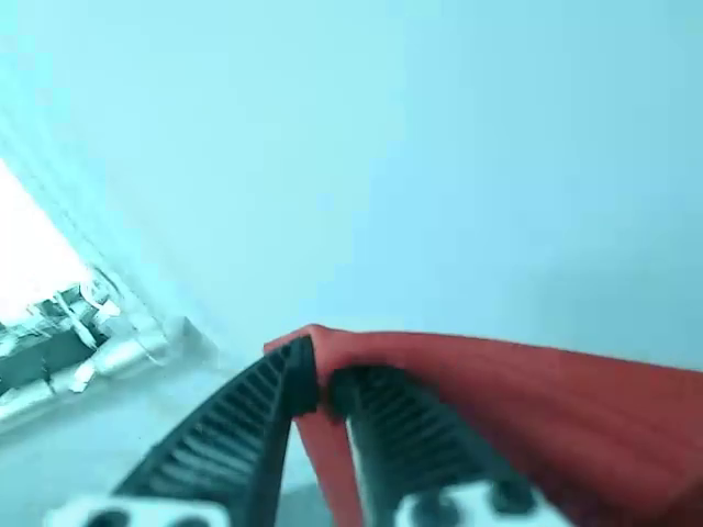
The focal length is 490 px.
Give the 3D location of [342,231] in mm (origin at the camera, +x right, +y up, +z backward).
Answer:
(-7, 33, -482)

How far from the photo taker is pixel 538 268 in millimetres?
481

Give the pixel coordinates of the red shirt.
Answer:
(527, 406)

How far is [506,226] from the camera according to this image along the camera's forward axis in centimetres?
46.3

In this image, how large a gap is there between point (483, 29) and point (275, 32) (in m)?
0.162

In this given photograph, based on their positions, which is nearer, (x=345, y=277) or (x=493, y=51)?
(x=493, y=51)

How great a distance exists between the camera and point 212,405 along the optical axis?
0.324ft

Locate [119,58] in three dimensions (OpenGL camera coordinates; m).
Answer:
(-0.194, 0.174, -0.419)

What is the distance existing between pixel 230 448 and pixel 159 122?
416 mm

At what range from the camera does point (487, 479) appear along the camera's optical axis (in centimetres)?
8.0

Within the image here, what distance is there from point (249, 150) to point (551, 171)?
0.874 ft

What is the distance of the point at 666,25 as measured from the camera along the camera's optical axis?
365 millimetres

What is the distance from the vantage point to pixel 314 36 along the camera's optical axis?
1.291 feet

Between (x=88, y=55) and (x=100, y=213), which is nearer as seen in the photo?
(x=88, y=55)

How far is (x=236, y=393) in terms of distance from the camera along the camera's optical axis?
103 millimetres

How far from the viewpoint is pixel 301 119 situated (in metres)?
0.427

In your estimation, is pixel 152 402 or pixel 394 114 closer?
pixel 394 114

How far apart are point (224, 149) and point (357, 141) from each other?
4.76 inches
